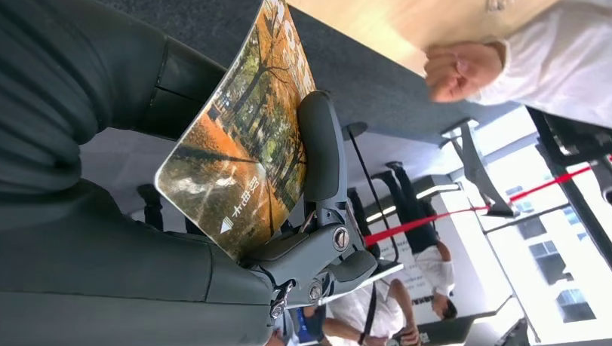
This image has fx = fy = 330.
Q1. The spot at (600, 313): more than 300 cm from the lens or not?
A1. yes

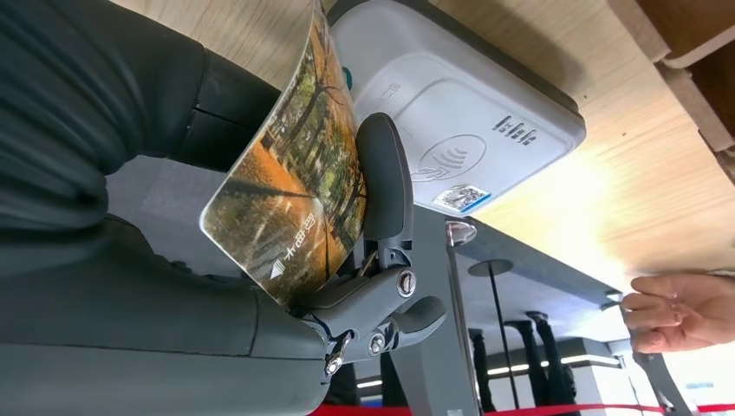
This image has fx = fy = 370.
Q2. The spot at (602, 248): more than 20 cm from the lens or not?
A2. yes

